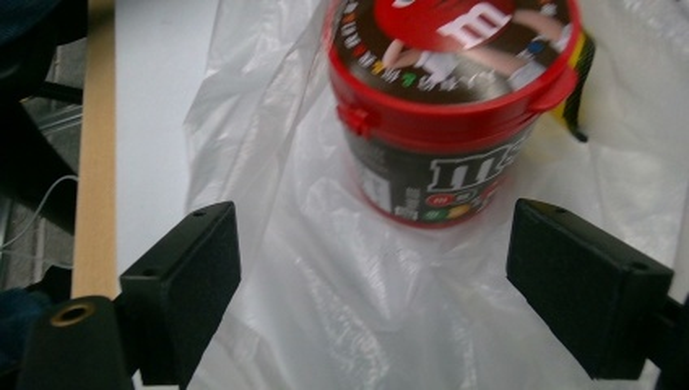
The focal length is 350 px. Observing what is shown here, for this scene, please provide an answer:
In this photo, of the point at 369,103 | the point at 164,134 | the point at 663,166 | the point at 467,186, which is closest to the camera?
the point at 369,103

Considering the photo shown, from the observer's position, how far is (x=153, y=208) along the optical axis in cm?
16.5

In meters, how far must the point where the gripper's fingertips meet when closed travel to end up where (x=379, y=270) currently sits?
0.03

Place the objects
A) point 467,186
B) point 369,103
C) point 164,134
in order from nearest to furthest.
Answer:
1. point 369,103
2. point 467,186
3. point 164,134

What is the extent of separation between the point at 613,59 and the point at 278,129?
0.16m

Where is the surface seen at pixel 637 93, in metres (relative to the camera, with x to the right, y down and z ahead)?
(0.130, -0.045, 0.155)

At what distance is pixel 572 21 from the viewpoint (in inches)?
3.29

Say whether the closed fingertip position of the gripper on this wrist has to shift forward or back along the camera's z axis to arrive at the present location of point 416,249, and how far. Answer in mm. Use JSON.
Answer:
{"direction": "forward", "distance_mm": 26}

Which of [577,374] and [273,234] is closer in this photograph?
[577,374]

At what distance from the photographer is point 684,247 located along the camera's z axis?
4.96 inches

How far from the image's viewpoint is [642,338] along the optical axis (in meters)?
0.07

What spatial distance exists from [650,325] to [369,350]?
0.08 m

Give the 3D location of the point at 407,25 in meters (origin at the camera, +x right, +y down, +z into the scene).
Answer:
(0.016, -0.042, 0.088)

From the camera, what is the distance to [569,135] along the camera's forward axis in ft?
0.49

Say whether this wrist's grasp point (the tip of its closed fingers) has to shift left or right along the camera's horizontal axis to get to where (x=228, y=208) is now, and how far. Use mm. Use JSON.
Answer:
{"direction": "left", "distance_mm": 39}

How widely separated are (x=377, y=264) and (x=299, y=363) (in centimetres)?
4.6

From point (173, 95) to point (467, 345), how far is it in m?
0.19

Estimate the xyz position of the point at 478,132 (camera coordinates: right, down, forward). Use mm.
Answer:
(32, -15, 85)

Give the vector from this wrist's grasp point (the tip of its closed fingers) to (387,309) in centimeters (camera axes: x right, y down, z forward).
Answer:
(0.7, 3.6, 1.8)

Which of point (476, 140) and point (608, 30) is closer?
point (476, 140)

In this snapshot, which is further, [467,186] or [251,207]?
[251,207]

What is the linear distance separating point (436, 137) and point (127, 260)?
14.3 cm

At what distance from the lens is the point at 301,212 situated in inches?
5.99

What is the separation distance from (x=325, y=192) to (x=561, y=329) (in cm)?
9.9

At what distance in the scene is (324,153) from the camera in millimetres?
163

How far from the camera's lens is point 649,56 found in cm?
16.2

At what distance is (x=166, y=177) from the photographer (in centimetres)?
17.1
